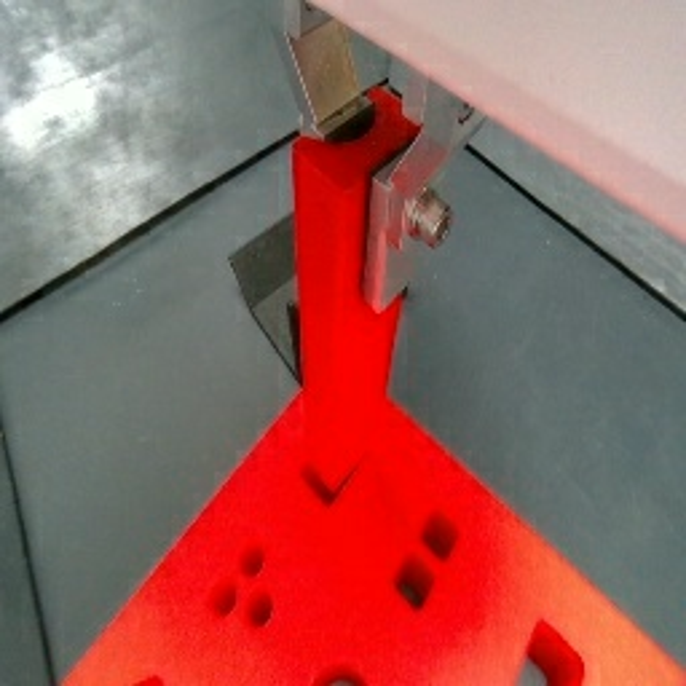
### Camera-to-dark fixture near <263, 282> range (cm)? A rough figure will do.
Around 38 centimeters.

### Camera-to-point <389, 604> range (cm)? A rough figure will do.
Around 22 centimeters.

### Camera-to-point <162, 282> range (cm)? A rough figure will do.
Around 41 centimeters.

